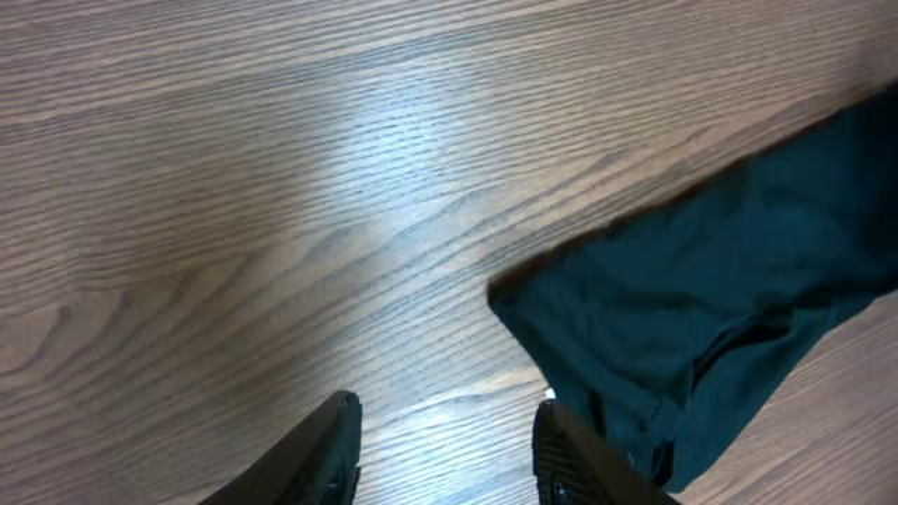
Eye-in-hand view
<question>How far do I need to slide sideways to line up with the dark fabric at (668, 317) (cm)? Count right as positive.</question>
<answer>+14.8</answer>
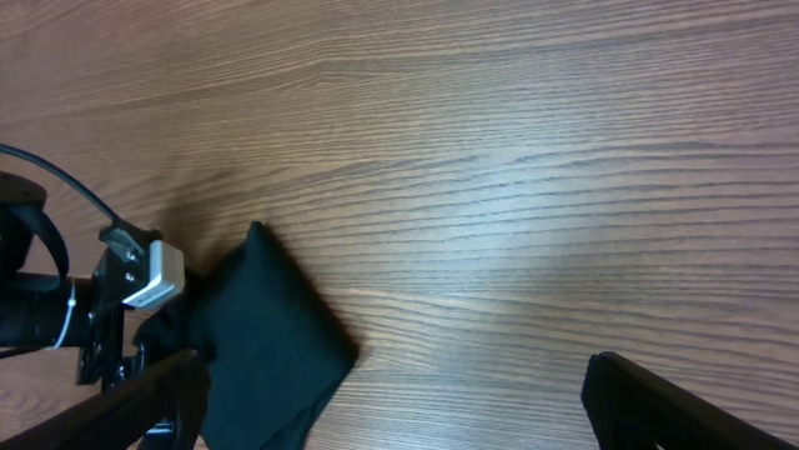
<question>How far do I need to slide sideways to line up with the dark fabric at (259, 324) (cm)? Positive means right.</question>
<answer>-13.3</answer>
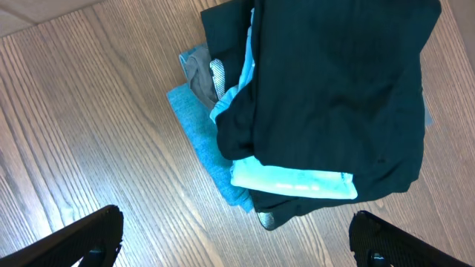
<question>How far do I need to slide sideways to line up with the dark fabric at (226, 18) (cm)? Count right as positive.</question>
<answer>-1.3</answer>
